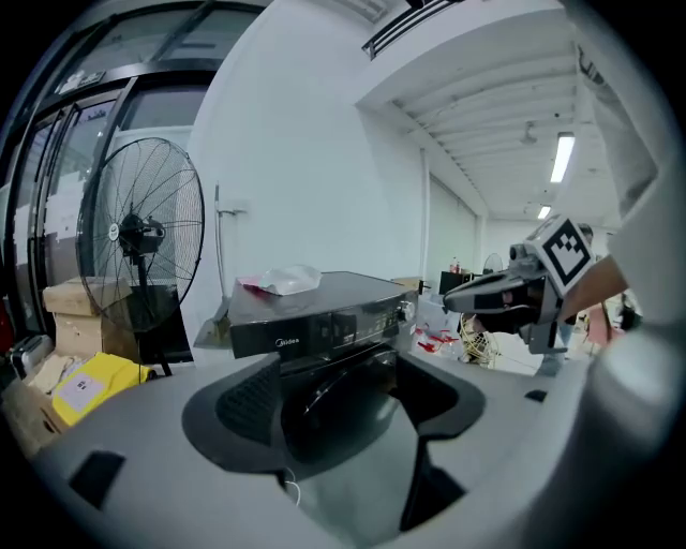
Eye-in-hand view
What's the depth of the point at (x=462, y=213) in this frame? Maybe 319.7 cm.
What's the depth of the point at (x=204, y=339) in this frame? Maybe 65.9 cm.
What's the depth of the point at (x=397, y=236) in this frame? Maybe 162.2 cm.
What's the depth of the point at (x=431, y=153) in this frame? Maybe 184.8 cm.
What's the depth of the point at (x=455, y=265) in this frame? Maybe 219.5 cm.
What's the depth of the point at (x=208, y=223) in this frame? Maybe 73.5 cm.
